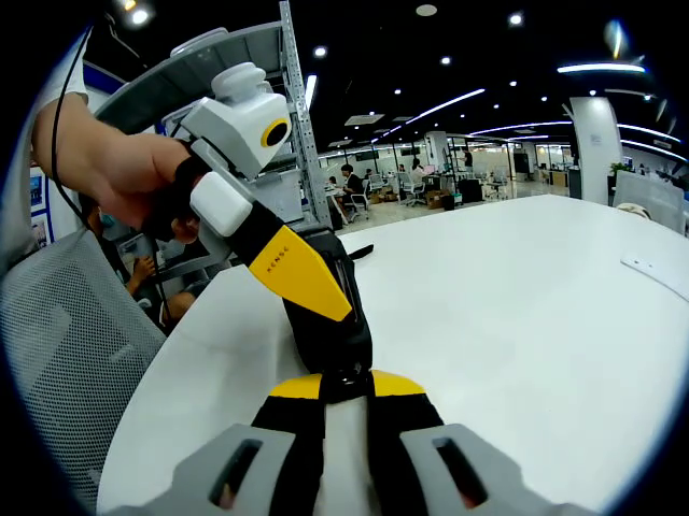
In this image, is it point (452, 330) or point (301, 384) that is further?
point (452, 330)

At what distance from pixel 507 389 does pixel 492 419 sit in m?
0.022

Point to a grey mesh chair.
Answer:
(64,355)

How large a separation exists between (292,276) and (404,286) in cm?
15.4

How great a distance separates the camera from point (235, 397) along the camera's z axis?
0.123 m

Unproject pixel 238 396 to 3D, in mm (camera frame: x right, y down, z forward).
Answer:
(-75, 90, 124)

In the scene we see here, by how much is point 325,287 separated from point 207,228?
0.248 ft

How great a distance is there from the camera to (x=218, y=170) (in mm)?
96

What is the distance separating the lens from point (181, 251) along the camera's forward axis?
1.050m

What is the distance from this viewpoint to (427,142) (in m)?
4.859

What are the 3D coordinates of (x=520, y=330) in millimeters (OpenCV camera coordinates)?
(125, 47, 124)

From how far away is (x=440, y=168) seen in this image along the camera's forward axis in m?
4.776

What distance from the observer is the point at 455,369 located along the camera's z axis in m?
0.115

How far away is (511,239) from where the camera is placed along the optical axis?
28.0 centimetres

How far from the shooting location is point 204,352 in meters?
0.176

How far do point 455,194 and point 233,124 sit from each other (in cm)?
436.2

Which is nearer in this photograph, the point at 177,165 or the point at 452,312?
the point at 177,165

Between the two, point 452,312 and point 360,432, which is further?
point 452,312
